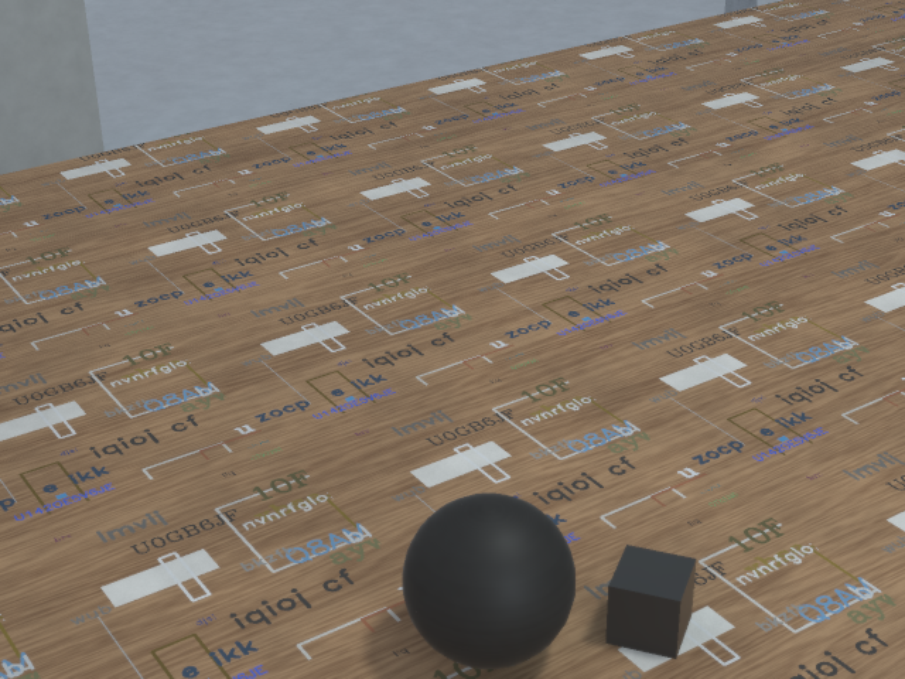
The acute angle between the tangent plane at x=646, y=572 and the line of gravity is 90 deg.
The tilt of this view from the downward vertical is 62 deg.
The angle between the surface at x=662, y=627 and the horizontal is 90 deg.
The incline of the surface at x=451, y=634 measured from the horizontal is 87 deg.
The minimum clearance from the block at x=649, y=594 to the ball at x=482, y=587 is 1.3 centimetres.
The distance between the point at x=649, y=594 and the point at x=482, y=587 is 7.3 centimetres.
